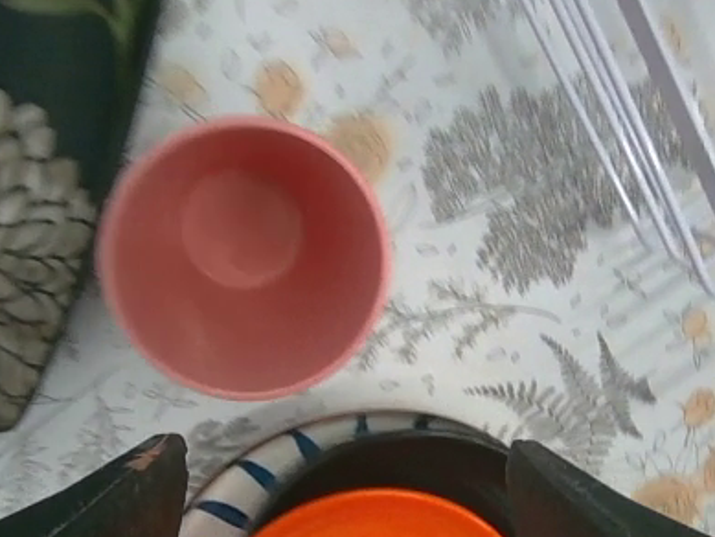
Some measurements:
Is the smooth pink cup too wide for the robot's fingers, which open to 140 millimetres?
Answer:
no
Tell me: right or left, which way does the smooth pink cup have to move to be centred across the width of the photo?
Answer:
right
